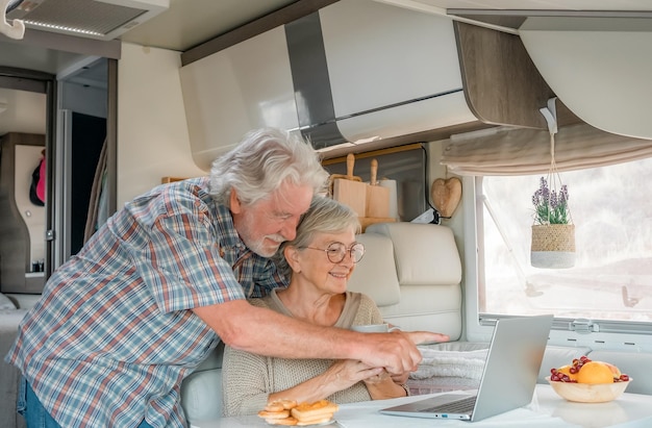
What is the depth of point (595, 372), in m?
2.002
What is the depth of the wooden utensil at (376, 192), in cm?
335.0
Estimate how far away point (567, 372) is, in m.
2.052
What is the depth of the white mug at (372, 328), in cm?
181.4
